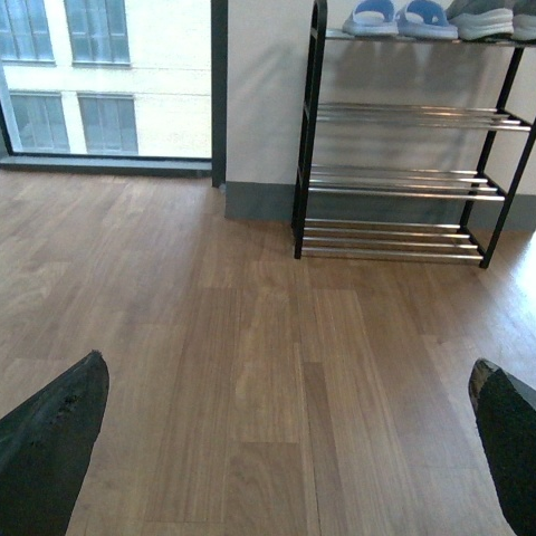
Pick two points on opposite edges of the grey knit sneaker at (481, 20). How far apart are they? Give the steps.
Physical span ≈ 11.9 cm
Endpoints: (449, 20), (511, 20)
Span in the image = 511 - 449 = 62 px
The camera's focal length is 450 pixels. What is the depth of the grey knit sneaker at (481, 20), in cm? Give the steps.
Depth = focal length * physical span / span in the image = 450 * 11.9 / 62 = 86.4 cm
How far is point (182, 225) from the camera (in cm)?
131.8
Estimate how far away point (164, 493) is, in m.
0.61
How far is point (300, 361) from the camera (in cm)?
82.4
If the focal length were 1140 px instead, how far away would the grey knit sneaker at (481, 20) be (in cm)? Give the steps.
Depth = focal length * physical span / span in the image = 1140 * 11.9 / 62 = 218.8 cm
